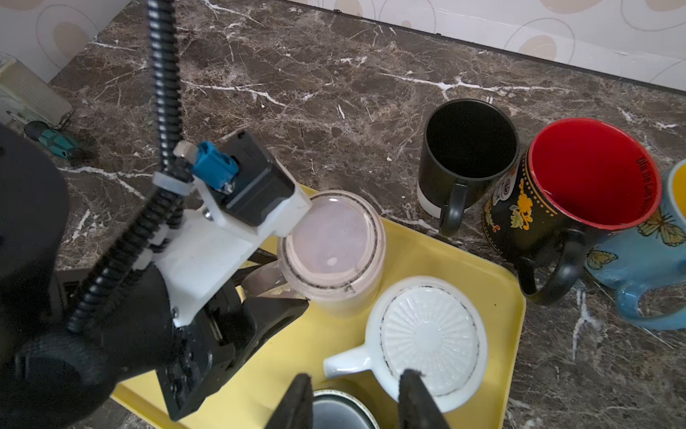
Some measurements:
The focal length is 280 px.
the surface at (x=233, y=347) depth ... 15.8 cm
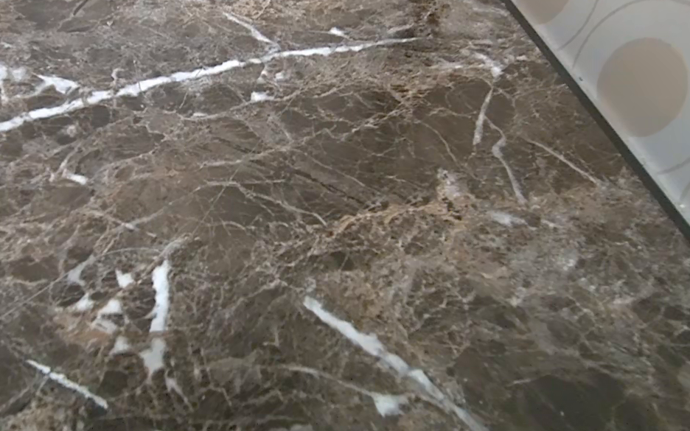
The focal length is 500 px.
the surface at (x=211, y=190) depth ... 20.1 cm
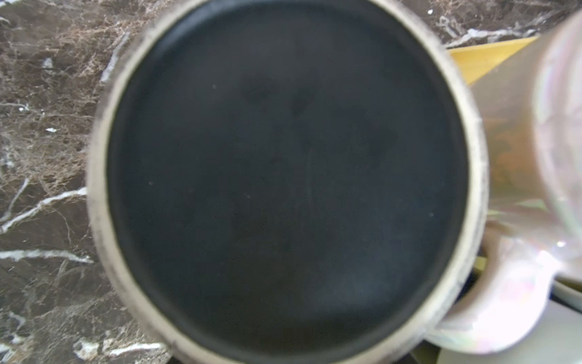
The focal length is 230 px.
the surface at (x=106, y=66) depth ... 17.9 cm
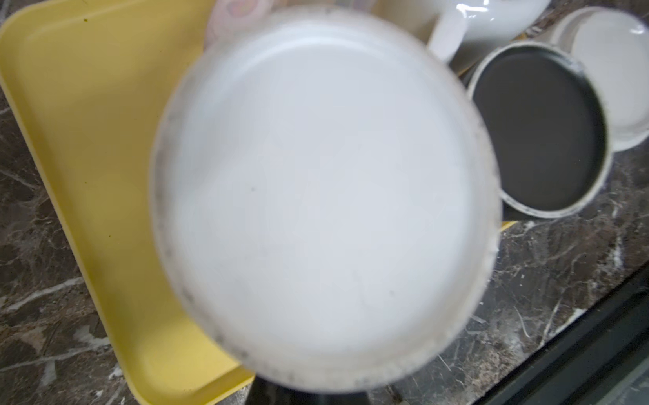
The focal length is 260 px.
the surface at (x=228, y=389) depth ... 16.9 cm
